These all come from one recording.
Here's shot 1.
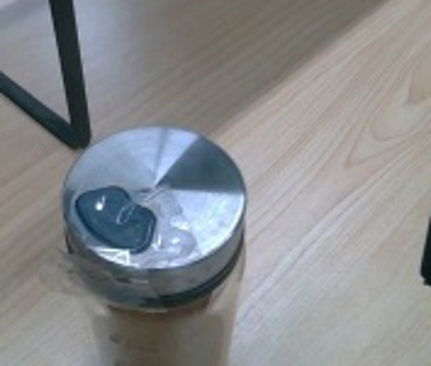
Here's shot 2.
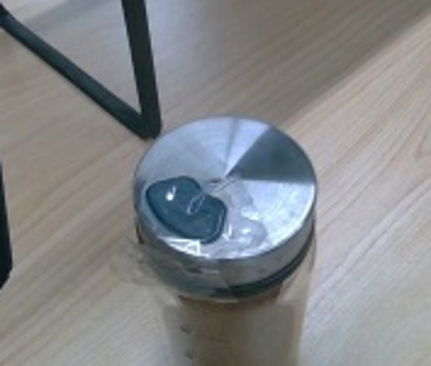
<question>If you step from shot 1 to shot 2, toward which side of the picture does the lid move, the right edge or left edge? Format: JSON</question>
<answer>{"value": "right edge"}</answer>
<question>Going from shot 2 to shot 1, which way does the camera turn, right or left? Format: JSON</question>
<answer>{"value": "right"}</answer>
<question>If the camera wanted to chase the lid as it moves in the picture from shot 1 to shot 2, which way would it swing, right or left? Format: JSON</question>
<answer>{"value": "right"}</answer>
